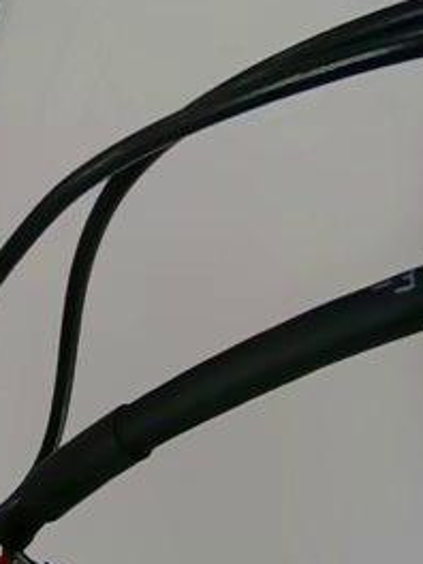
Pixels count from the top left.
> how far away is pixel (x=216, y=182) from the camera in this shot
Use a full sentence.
Pixel (x=216, y=182) appears at a camera distance of 329 mm.
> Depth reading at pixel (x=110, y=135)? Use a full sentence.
Pixel (x=110, y=135) sits 348 mm from the camera.
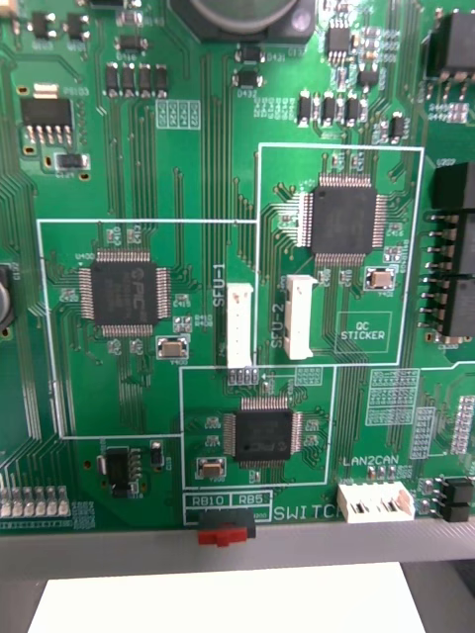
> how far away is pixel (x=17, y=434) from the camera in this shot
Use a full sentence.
Pixel (x=17, y=434) appears at a camera distance of 65 mm.
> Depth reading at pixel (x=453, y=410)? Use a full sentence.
Pixel (x=453, y=410) sits 70 mm from the camera.
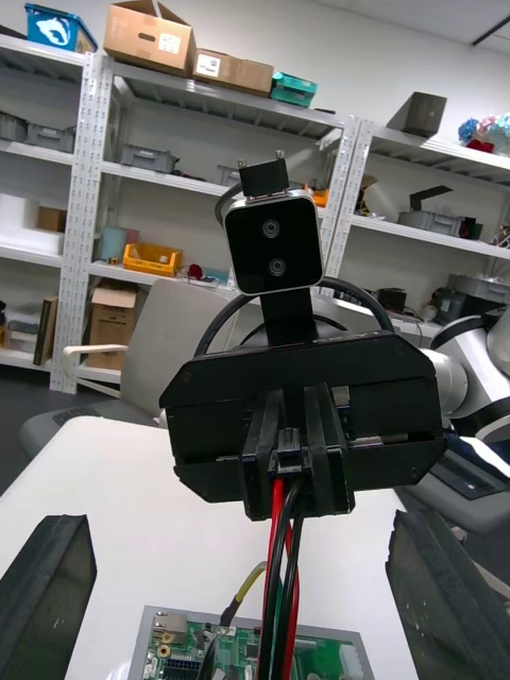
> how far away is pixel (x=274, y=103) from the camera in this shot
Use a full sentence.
Pixel (x=274, y=103) appears at a camera distance of 2191 mm.
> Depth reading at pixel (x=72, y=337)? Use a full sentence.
Pixel (x=72, y=337) sits 2372 mm from the camera.
